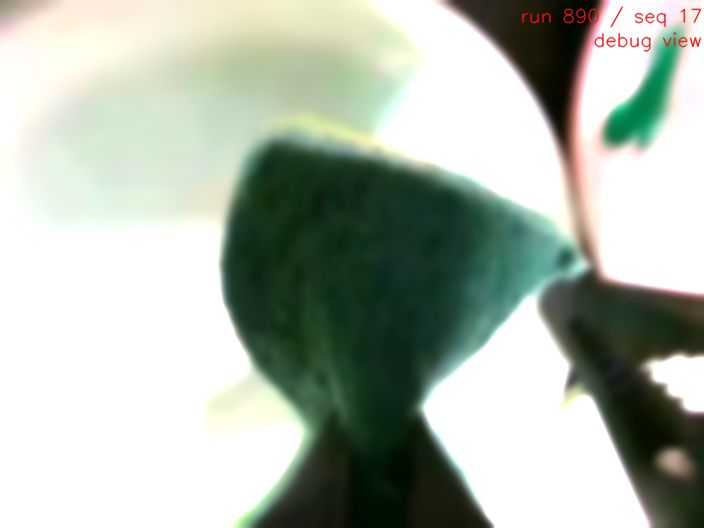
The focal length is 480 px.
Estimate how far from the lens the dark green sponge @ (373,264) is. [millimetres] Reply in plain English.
Depth: 82 mm.

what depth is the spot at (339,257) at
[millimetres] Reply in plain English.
Around 83 mm.

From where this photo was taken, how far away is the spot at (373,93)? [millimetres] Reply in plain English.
134 mm from the camera.

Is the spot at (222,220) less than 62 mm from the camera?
no

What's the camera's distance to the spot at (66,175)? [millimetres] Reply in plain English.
Roughly 109 mm from the viewpoint.

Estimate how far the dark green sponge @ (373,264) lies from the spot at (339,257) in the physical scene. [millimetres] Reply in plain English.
Around 6 mm, point to point.

